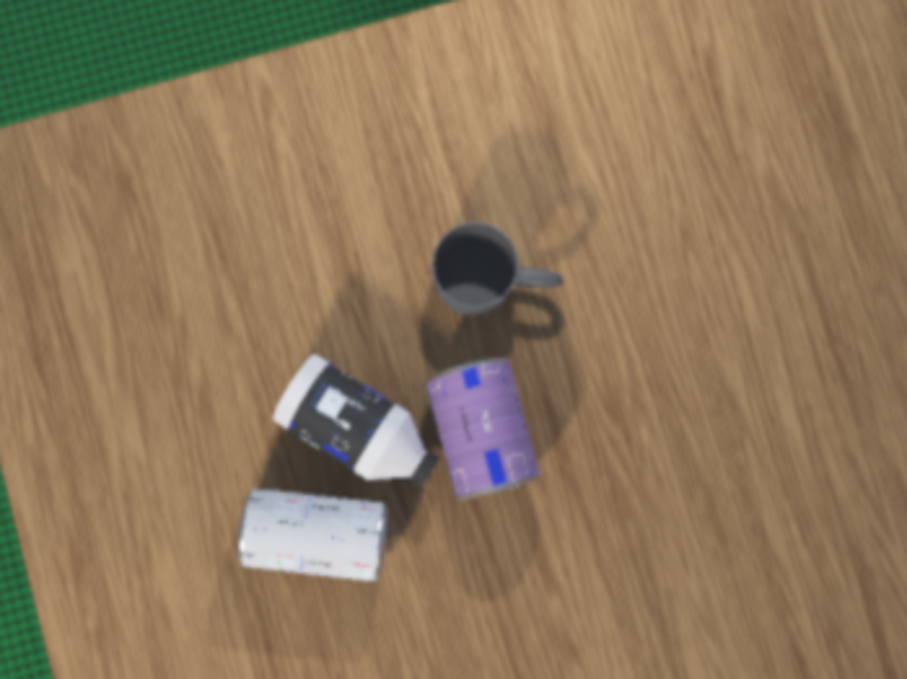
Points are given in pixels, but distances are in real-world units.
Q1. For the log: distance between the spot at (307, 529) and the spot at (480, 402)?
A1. 18.0 centimetres

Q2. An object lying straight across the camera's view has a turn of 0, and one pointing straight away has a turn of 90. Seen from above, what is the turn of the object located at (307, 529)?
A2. 6 degrees

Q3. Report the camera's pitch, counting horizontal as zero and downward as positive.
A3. 82 degrees

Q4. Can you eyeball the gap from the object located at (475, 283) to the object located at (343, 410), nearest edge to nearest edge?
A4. 9.9 centimetres

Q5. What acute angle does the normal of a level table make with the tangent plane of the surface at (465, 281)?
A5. 90 degrees

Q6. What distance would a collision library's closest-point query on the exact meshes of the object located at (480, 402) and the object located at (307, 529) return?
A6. 5.9 centimetres

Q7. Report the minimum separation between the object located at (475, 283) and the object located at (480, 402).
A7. 4.5 centimetres

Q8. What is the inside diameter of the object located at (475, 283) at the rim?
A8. 7.2 centimetres

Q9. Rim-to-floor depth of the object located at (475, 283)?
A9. 5.9 centimetres

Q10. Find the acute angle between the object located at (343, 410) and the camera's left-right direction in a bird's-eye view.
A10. 32 degrees

